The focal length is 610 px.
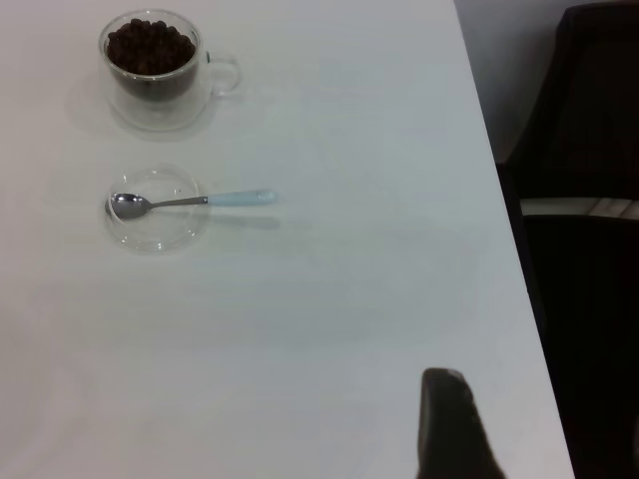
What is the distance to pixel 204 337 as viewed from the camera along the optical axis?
0.482 metres

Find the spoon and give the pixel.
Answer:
(190,201)

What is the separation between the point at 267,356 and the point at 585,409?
51.4 centimetres

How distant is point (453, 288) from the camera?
527 millimetres

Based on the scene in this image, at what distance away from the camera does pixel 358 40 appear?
67.2cm

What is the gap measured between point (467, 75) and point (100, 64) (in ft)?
1.257

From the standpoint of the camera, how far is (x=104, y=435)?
1.437ft

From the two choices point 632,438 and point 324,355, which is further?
point 632,438

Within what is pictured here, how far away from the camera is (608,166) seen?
2.951ft

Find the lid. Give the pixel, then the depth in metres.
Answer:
[160,235], 0.526 metres

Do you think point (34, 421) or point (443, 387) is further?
point (34, 421)

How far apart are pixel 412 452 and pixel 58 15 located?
0.555 m

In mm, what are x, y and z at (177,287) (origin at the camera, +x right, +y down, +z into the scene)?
(-113, 36, 502)

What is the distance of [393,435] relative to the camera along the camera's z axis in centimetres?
45.9

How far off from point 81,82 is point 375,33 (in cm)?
31.7

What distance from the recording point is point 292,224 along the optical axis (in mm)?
545

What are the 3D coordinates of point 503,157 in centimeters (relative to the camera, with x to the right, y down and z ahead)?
(33.8, -15.7, 108.8)

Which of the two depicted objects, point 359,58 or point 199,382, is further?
point 359,58

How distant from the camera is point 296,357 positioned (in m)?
0.482
